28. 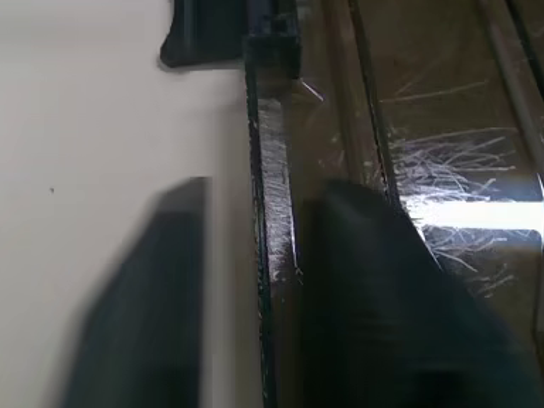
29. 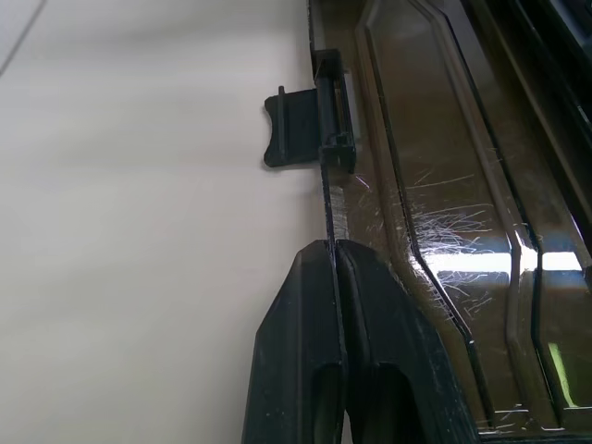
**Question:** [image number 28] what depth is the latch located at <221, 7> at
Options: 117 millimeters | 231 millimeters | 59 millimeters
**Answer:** 117 millimeters

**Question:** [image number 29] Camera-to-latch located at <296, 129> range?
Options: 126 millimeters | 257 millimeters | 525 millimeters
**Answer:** 126 millimeters

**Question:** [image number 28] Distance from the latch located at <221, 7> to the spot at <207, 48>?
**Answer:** 10 millimeters

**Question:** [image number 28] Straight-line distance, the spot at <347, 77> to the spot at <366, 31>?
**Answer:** 12 millimeters

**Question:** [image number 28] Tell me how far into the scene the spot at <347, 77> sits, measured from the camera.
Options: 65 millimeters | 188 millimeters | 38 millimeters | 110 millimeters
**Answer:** 110 millimeters

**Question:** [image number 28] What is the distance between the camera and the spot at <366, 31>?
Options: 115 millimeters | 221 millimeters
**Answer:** 115 millimeters

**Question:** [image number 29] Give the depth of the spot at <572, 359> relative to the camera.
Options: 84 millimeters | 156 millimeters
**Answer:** 84 millimeters

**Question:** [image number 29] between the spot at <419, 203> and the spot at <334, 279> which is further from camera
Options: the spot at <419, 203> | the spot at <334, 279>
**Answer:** the spot at <419, 203>

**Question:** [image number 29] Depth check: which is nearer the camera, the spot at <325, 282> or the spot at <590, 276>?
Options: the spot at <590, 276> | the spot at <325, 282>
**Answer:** the spot at <325, 282>

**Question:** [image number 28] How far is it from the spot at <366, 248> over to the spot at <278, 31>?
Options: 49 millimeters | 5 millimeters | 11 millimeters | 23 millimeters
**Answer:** 49 millimeters

